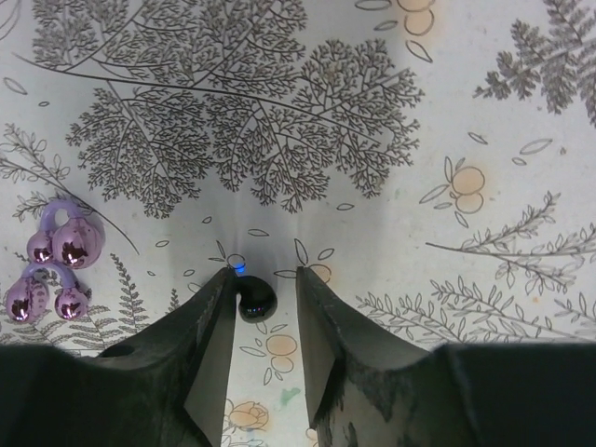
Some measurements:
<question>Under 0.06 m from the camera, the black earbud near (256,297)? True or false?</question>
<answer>false</answer>
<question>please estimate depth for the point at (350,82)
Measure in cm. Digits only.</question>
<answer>12.8</answer>
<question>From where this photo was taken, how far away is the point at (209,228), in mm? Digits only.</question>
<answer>149</answer>
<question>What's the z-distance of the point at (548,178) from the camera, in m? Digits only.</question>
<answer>0.136</answer>
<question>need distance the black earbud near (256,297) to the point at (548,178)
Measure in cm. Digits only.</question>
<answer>10.8</answer>
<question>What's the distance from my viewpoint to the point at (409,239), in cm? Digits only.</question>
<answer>14.7</answer>
